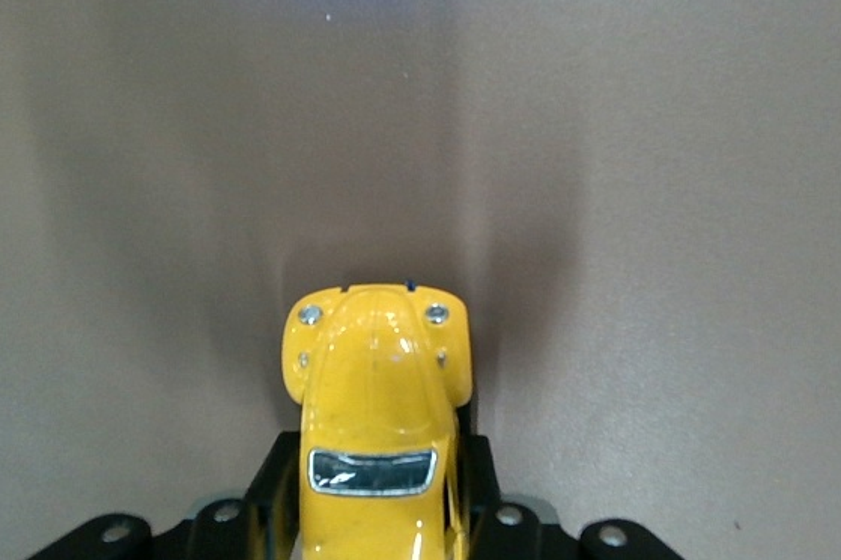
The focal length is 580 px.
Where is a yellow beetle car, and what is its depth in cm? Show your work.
Location: (376, 357)
Endpoints: (301, 452), (455, 447)
Span in the image = √((455 - 301)² + (452 - 447)²) = 154 px
Physical span ≈ 3.6 cm
Distance = focal length × physical span / span in the image = 580 × 3.6 / 154 = 13.6 cm
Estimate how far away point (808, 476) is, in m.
0.153
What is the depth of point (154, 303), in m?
0.158
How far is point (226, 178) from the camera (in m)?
0.149
